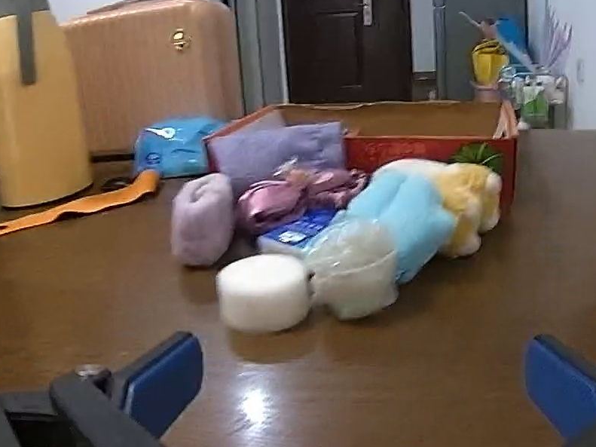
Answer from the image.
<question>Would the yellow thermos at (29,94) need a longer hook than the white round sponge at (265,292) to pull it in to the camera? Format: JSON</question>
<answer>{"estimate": "yes"}</answer>
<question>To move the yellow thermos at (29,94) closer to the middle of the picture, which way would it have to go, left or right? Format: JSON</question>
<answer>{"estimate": "right"}</answer>
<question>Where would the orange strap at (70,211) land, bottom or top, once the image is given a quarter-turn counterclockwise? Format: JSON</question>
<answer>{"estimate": "bottom"}</answer>
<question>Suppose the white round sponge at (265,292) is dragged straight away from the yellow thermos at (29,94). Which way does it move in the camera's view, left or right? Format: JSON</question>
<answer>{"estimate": "right"}</answer>
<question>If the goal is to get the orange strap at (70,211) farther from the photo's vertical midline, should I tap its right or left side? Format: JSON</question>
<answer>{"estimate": "right"}</answer>
